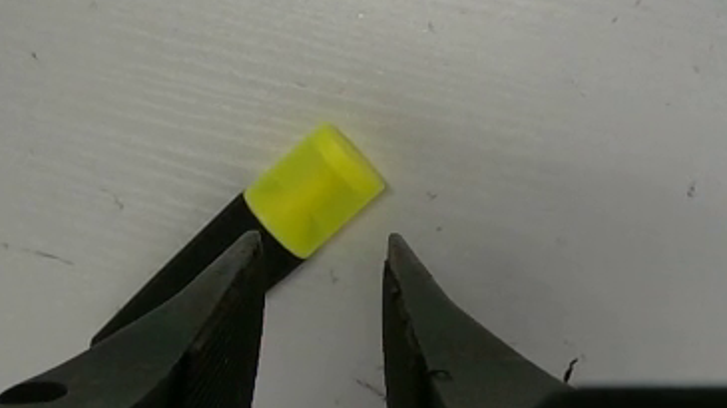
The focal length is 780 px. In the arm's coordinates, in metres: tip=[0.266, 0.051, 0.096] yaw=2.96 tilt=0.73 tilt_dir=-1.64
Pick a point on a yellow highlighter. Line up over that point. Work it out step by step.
Yellow highlighter: pixel (313, 188)
Spot straight below the gripper: (359, 181)
Offset right in the picture ≈ -0.013 m
Offset up in the picture ≈ -0.002 m
Picture right, in the arm's axes = (cos(yaw), sin(yaw)) = (cos(2.96), sin(2.96)) = (-0.984, 0.181)
Picture up, in the arm's axes = (-sin(yaw), cos(yaw)) = (-0.181, -0.984)
Move = offset right × picture right + offset up × picture up = -0.013 × (-0.984, 0.181) + (-0.002) × (-0.181, -0.984) = (0.013, 0.000) m
New position = tip + move = (0.266, 0.051) + (0.013, 0.000) = (0.279, 0.051) m
Length of the move = √(0.013² + 0.000²) = 0.013 m
Lined up already (within 0.02 m)? 0.013 < 0.02, so yes
